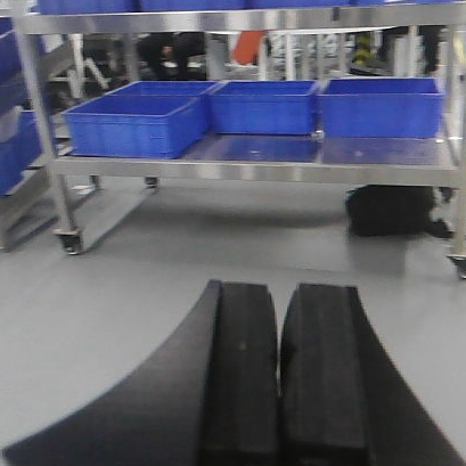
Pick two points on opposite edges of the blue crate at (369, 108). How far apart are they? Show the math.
True span ≈ 42.8 cm
Edge pixels: (321, 108), (441, 108)
Span in the image = 441 − 321 = 120 px
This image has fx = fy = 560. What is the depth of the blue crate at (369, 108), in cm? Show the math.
Depth = focal length × true span / span in the image = 560 × 42.8 / 120 = 199.7 cm
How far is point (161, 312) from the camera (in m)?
1.780
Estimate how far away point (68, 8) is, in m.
1.942
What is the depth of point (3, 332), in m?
1.737
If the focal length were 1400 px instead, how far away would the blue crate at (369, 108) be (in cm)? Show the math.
Depth = focal length × true span / span in the image = 1400 × 42.8 / 120 = 499.3 cm
